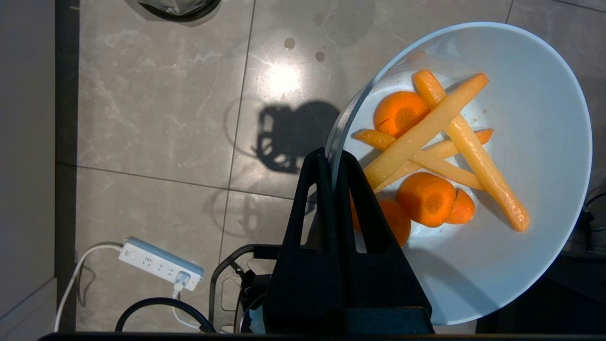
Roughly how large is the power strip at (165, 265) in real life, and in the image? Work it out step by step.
True span ≈ 21.3 cm
Endpoints: (123, 246), (200, 281)
Span in the image = √((200 - 123)² + (281 - 246)²) = 85 px
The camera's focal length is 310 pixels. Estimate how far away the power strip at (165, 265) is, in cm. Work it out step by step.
Depth = focal length × true span / span in the image = 310 × 21.3 / 85 = 77.7 cm
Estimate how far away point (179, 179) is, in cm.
76.6
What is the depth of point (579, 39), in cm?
75.4
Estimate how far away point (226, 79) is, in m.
0.720
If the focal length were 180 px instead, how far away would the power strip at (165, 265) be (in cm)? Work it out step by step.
Depth = focal length × true span / span in the image = 180 × 21.3 / 85 = 45.1 cm
